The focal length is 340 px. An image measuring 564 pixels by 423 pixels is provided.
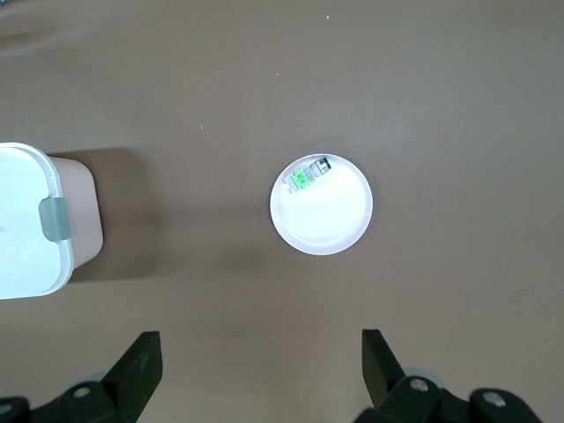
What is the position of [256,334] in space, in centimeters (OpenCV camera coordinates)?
(-5.6, 24.3, 68.0)

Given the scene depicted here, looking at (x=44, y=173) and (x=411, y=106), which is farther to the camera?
(x=411, y=106)

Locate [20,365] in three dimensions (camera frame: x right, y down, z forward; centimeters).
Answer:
(-56.3, 32.6, 72.3)

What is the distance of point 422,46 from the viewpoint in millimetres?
584

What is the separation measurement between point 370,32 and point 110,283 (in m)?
0.682

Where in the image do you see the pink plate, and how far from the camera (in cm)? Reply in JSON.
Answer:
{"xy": [321, 204], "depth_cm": 63.0}

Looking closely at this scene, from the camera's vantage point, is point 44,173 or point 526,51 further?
point 526,51

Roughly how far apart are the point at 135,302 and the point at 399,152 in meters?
0.590

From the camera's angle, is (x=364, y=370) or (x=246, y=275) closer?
(x=364, y=370)

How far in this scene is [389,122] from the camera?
60.5 cm

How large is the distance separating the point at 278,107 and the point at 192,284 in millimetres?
376

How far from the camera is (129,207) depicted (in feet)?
2.155

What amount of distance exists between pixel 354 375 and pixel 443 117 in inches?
20.51

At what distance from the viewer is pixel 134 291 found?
682mm

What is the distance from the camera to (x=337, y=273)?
651mm

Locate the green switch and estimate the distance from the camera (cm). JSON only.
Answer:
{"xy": [307, 175], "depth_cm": 59.9}

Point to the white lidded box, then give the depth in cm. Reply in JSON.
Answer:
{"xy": [36, 220], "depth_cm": 50.9}

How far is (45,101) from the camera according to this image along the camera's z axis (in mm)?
637

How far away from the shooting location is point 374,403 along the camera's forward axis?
12.8 cm

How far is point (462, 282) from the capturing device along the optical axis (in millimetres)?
639
